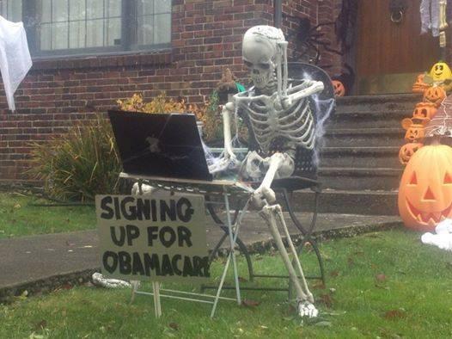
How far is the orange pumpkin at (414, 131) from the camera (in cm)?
868.8
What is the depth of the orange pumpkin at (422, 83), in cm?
1018.0
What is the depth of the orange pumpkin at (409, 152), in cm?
840.6
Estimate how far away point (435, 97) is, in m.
9.062
